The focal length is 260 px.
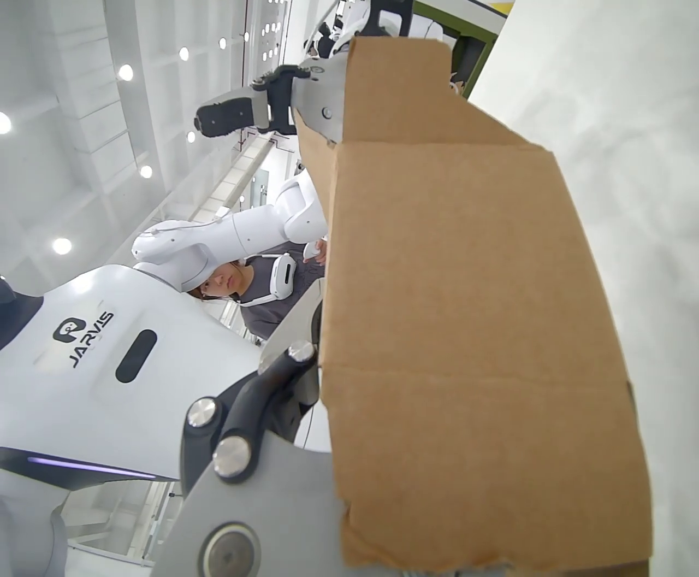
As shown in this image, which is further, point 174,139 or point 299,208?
point 174,139

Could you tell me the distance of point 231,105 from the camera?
0.556ft

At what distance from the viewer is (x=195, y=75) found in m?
4.924

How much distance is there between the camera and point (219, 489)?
0.168 ft

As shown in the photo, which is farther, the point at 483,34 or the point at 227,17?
the point at 227,17

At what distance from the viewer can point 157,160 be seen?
4720mm

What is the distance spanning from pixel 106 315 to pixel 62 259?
4.964 metres

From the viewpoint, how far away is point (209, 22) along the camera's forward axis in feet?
15.556

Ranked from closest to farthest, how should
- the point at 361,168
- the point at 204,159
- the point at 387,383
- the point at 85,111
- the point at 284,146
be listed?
the point at 387,383 < the point at 361,168 < the point at 85,111 < the point at 204,159 < the point at 284,146

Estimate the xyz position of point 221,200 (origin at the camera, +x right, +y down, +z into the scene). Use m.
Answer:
(-2.829, -1.708, 6.107)

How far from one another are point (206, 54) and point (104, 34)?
2110 mm

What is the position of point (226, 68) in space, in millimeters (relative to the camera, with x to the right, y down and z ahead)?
(-2544, -4527, 5566)

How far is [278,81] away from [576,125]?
316 millimetres

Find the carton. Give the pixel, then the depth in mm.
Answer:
(463, 306), 66 mm

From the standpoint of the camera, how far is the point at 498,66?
42.3cm

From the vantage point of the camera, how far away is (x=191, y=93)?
4985 millimetres

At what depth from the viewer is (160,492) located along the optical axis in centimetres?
408.7

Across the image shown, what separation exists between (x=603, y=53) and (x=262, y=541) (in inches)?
17.63
